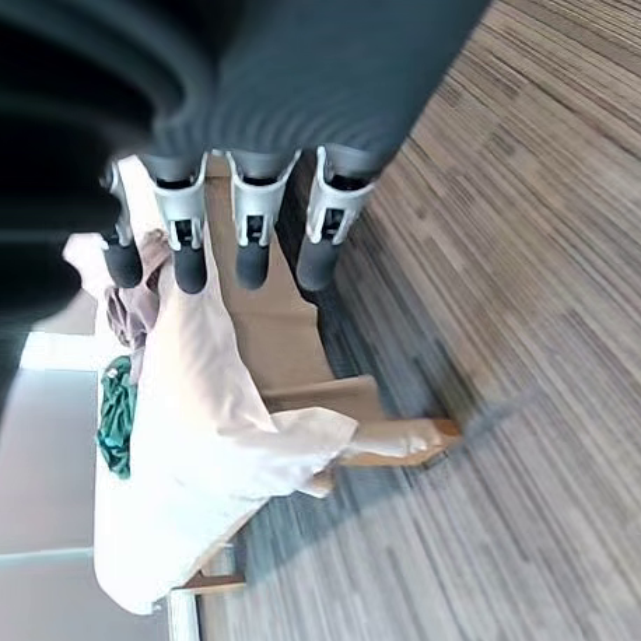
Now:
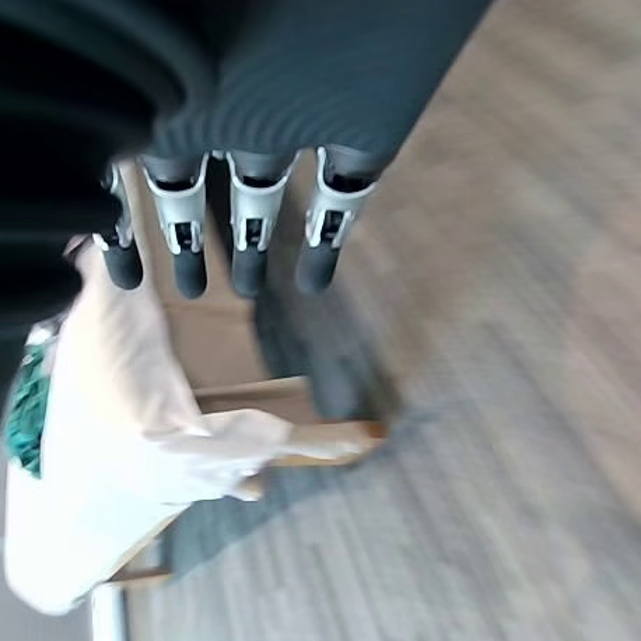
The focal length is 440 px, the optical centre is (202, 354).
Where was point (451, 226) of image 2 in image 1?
[522, 217]
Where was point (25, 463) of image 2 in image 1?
[112, 466]
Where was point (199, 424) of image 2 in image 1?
[269, 421]
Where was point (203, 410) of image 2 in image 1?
[273, 409]
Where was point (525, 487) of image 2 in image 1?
[614, 482]
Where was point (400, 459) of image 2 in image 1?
[476, 457]
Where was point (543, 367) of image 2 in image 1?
[628, 356]
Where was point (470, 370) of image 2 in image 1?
[550, 363]
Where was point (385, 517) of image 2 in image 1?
[464, 517]
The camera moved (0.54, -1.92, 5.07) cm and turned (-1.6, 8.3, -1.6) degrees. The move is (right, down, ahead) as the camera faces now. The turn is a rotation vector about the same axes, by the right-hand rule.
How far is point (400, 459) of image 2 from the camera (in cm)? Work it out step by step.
Same point in image 1: (476, 457)
Lens distortion: small
With the camera's turn undone = (476, 457) rotated by (1.6, -8.3, 1.6) degrees = (391, 443)
Parallax in y = 443 - 459 = -16 px
Pixels from centre = 443 - 354 = 89 px
Depth = (focal length * move down - pixels from centre * move ahead) / parallax = (440 * (-1.92) - 89 * 5.07) / (-16) = (-844.8 - 451.23) / (-16) = -1296.03 / (-16) = 81.0 cm
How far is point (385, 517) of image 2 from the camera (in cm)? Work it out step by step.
Same point in image 1: (464, 517)
Lens distortion: small
With the camera's turn undone = (464, 517) rotated by (1.6, -8.3, 1.6) degrees = (378, 498)
Parallax in y = 498 - 517 = -19 px
Pixels from centre = 498 - 354 = 144 px
Depth = (focal length * move down - pixels from centre * move ahead) / parallax = (440 * (-1.92) - 144 * 5.07) / (-19) = (-844.8 - 730.08) / (-19) = -1574.88 / (-19) = 82.9 cm
